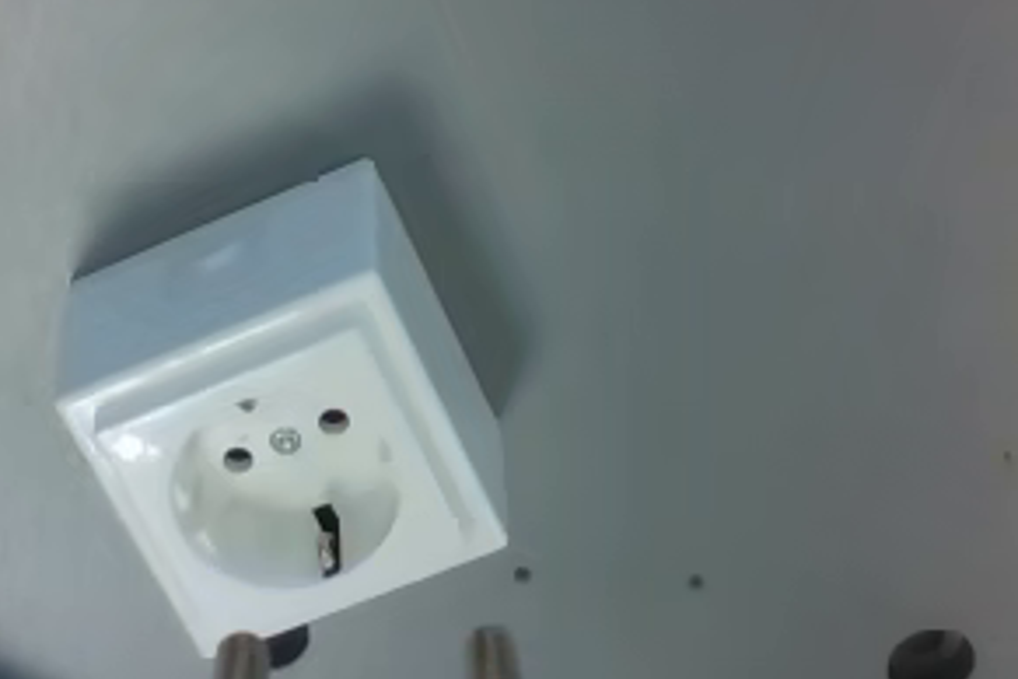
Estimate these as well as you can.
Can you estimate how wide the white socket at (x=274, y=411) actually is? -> roughly 7.0 cm
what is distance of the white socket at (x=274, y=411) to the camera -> roughly 37.6 cm
